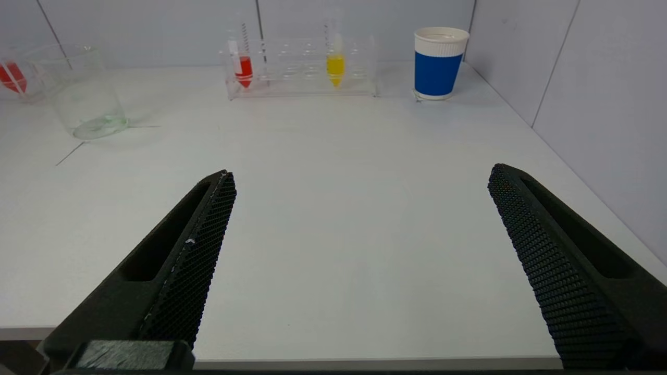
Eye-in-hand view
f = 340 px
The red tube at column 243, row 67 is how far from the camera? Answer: 20.6 in
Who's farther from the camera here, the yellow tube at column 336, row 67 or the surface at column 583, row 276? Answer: the yellow tube at column 336, row 67
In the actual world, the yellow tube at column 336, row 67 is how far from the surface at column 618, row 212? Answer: 15.5 in
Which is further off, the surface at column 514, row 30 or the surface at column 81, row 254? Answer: the surface at column 514, row 30
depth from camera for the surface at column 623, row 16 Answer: 12.1 in
